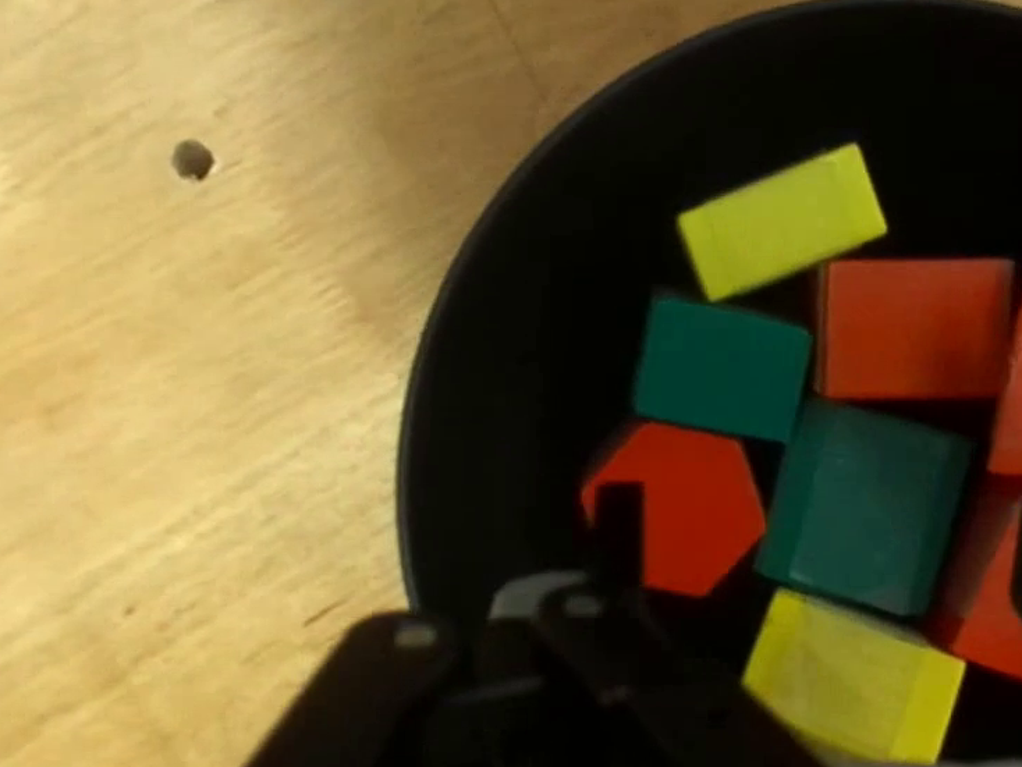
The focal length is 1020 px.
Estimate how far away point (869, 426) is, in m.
0.210
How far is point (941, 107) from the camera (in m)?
0.199
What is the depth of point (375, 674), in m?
0.106
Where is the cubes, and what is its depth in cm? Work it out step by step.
Position in the image: (865, 508)
Edges: (838, 599), (888, 418)
Size in pixels = √((888 - 838)² + (599 - 418)²) = 188 px
True size ≈ 3.9 cm
Distance from the camera = focal length · true size / size in pixels = 1020 · 3.9 / 188 = 21.2 cm
